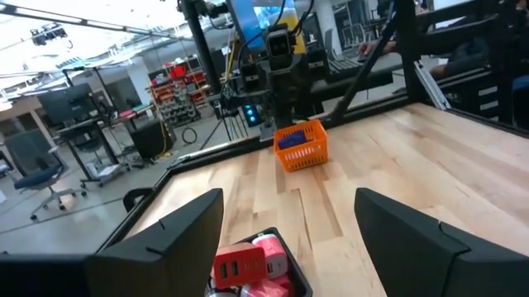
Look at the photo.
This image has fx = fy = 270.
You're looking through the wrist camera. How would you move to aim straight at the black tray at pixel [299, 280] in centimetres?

right: 1.9 / down: 13.6

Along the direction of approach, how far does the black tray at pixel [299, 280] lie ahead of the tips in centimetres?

9.0

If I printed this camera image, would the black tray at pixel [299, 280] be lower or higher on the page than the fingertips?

lower

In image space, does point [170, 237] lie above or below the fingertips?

below

